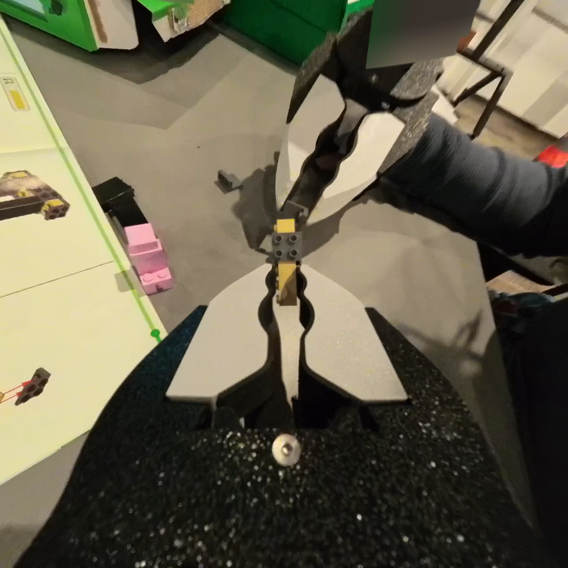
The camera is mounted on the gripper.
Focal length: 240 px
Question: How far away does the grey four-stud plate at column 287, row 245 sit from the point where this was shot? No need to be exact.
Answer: 0.13 metres.

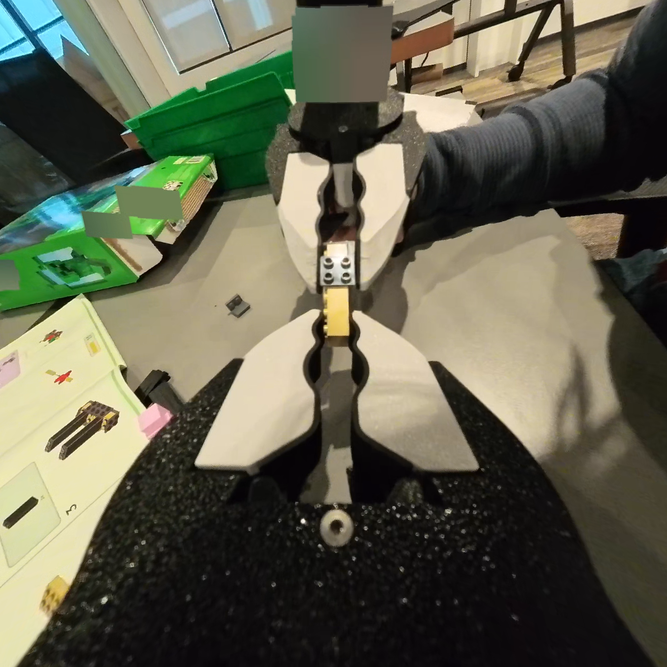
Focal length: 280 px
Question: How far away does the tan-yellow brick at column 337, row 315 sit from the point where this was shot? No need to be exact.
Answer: 0.12 metres.

